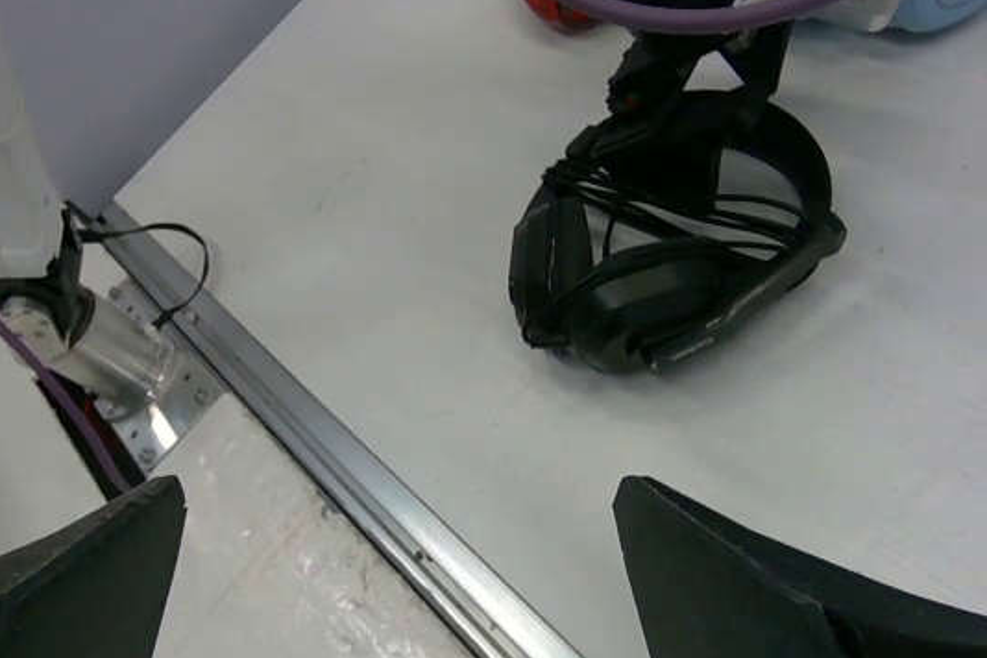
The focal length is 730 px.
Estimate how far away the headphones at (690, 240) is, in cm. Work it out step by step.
True size ≈ 16.6 cm
Edges: (510, 266), (837, 219)
Size in pixels = √((837 - 510)² + (266 - 219)²) = 330 px
Distance = focal length × true size / size in pixels = 730 × 16.6 / 330 = 36.7 cm
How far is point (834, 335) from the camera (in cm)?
37.6
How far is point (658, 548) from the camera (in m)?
0.12
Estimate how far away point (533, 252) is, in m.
0.41
